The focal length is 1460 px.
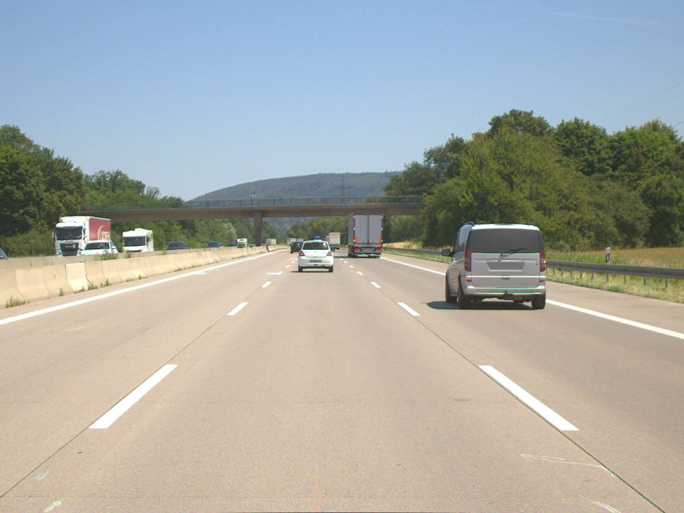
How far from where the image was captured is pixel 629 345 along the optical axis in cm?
2137

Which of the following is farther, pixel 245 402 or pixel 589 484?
pixel 245 402

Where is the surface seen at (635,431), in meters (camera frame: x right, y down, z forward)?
(2.36, 1.40, 11.81)

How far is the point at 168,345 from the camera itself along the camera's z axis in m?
20.8

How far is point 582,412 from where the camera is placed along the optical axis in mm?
13128

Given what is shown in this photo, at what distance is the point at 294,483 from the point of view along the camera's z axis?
922cm

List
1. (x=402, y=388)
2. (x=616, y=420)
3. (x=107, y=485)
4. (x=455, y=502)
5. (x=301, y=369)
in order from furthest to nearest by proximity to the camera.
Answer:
(x=301, y=369), (x=402, y=388), (x=616, y=420), (x=107, y=485), (x=455, y=502)

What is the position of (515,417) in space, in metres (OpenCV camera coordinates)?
(1.51, 1.39, 12.75)

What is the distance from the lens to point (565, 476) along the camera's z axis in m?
9.53

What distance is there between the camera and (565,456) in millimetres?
10456

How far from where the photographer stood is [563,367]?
17.8 meters

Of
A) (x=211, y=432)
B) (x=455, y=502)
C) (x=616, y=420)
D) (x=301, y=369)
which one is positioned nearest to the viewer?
(x=455, y=502)

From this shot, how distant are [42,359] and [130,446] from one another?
26.4 feet

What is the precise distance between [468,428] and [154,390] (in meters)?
4.07

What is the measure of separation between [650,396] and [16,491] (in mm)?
7494

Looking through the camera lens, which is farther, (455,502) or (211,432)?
(211,432)

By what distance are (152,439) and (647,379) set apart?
23.2 ft

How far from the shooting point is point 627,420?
12.6m

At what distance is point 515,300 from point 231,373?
49.6 ft

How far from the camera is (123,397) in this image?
46.6 feet

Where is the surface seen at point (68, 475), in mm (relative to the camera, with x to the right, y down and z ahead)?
(-1777, 1410, 9502)

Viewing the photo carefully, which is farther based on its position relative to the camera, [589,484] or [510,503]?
[589,484]

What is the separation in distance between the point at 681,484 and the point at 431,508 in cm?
179
